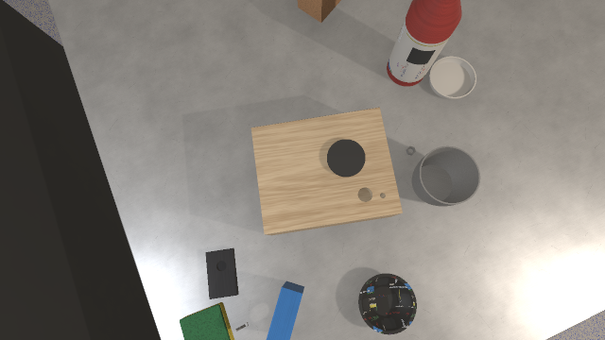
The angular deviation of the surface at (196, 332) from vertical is 90°.
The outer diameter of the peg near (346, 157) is 5.3 centimetres.
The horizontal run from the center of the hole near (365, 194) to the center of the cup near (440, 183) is 12.2 centimetres.
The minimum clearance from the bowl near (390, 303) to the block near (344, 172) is 8.0 centimetres.
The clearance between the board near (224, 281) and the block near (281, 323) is 6.5 centimetres.
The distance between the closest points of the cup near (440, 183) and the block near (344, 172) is 3.5 centimetres.
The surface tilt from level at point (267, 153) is 0°.
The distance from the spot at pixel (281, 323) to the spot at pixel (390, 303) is 17.1 centimetres.
